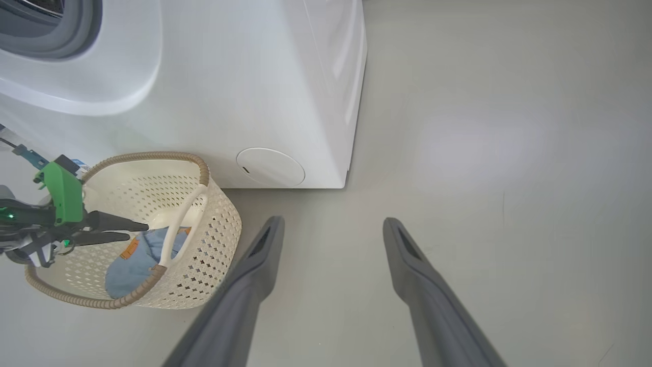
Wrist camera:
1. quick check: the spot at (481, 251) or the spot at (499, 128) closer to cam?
The spot at (481, 251).
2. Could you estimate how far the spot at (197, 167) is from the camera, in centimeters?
38.9 cm.
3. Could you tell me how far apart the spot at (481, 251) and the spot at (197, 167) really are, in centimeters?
42.7 cm.
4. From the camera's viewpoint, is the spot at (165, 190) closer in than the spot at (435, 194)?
No.
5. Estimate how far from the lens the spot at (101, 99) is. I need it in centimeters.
33.6 cm.
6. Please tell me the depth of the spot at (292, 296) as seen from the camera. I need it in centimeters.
36.3 cm.
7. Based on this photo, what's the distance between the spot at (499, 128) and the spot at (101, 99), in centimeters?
62.3 cm.
